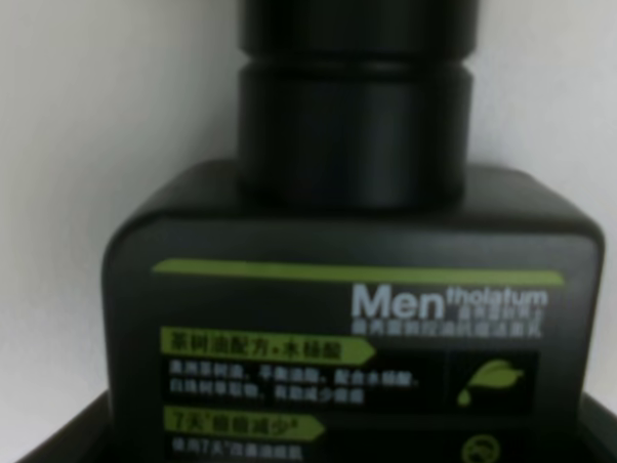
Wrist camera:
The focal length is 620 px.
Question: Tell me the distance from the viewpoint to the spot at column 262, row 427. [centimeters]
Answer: ~7.8 cm

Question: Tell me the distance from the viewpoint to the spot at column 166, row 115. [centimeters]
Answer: ~10.3 cm

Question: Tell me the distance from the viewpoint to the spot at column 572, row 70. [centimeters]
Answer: ~9.8 cm

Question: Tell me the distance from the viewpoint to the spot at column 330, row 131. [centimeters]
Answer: ~7.4 cm

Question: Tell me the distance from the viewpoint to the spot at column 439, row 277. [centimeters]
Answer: ~7.3 cm

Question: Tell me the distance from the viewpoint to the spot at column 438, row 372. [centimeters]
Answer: ~7.6 cm

